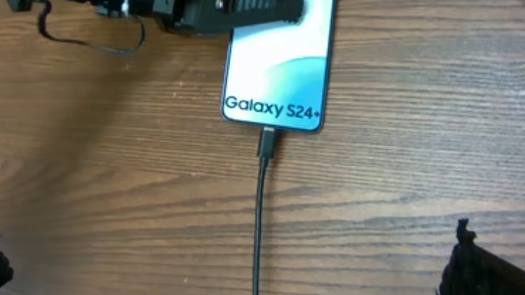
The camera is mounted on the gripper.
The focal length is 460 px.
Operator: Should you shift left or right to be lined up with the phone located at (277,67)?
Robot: right
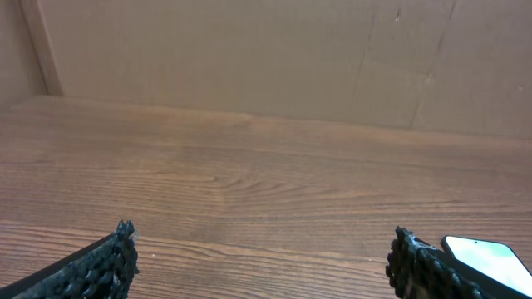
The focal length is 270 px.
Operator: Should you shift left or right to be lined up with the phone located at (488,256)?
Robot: right
